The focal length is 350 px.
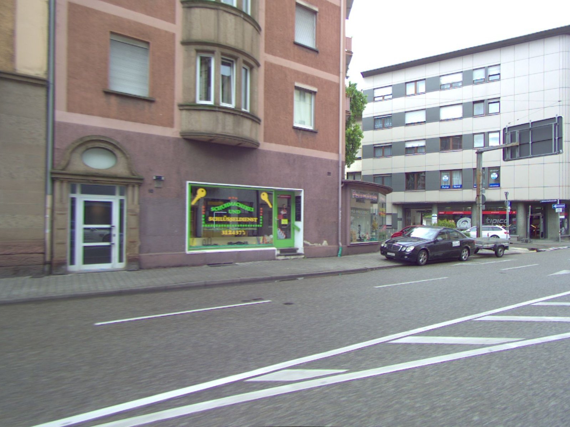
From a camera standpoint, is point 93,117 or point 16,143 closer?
point 16,143

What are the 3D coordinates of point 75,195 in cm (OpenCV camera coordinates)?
(-589, -49, 1016)

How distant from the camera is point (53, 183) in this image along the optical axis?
9.70 metres

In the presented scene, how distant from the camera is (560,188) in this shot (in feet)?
97.5

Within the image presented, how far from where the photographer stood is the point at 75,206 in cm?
1016

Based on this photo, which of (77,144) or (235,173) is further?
(235,173)

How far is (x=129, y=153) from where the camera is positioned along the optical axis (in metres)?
10.6

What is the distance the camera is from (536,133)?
17512mm

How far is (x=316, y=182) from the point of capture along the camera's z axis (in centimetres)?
1439

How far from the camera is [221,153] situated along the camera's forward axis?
39.9 feet

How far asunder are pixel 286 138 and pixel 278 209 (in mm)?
3247

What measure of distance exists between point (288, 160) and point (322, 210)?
2.53m

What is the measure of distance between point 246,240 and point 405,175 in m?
31.4

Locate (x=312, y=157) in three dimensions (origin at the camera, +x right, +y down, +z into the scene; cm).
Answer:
(116, -221, 1432)

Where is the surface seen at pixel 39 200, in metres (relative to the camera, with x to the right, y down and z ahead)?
(-6.47, -0.33, 9.55)

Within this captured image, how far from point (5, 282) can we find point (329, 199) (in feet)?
35.1

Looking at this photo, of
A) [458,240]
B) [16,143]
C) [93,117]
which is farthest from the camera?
[458,240]

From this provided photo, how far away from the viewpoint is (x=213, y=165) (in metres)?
12.1

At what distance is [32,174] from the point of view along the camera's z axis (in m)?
9.46

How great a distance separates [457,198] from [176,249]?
99.5ft

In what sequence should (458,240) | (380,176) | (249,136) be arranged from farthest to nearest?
1. (380,176)
2. (458,240)
3. (249,136)

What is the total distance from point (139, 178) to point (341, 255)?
8087 mm

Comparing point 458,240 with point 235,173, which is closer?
point 235,173
